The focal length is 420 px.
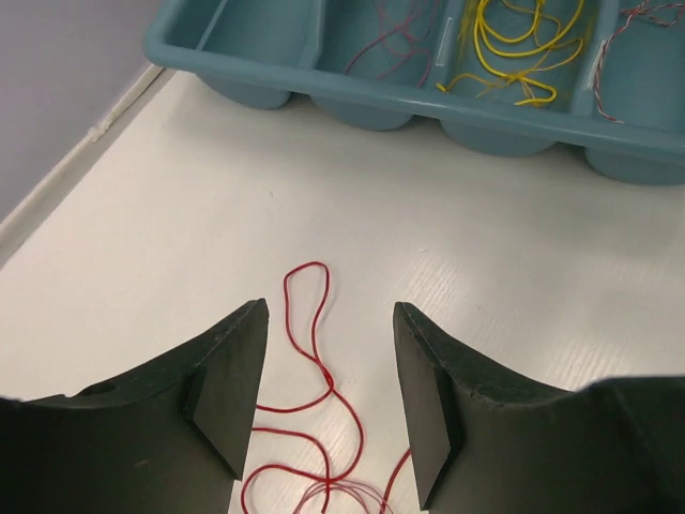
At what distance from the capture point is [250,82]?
0.347m

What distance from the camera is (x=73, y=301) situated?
1.304 ft

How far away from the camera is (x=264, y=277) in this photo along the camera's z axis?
38.0cm

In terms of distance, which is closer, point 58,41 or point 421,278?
point 421,278

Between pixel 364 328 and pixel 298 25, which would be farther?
pixel 298 25

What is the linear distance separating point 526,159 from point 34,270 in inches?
19.31

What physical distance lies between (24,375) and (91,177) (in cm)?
20.6

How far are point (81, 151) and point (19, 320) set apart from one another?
0.635ft

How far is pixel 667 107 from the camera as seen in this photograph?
0.367m

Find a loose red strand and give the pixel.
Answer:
[310, 265]

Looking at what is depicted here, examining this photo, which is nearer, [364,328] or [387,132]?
[364,328]

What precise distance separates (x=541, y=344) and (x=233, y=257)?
10.84 inches

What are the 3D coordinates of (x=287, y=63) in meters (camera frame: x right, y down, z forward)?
(-0.060, -0.204, 0.428)

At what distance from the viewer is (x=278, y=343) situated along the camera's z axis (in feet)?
1.178

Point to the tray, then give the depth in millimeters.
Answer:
(353, 102), 329 millimeters

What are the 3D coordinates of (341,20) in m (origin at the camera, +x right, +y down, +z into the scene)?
(-0.004, -0.241, 0.414)

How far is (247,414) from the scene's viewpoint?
0.120 m

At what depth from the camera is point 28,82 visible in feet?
1.303

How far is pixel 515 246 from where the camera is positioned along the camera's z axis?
14.19 inches
